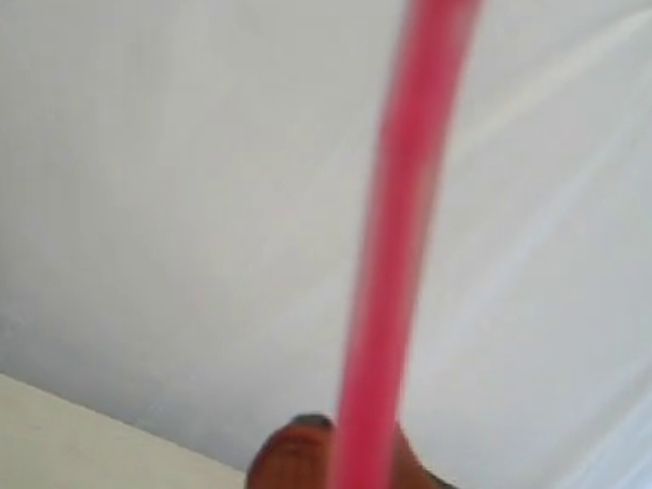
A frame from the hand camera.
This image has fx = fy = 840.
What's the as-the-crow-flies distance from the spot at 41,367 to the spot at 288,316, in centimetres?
approx. 23.9 cm

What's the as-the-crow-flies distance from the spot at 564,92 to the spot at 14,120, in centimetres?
approx. 55.0 cm

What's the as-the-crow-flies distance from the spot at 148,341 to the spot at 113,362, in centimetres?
approx. 3.7 cm

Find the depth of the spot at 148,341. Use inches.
approx. 31.1 in

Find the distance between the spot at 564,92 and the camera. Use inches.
approx. 35.0 in

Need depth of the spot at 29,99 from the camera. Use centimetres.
approx. 65.3 cm

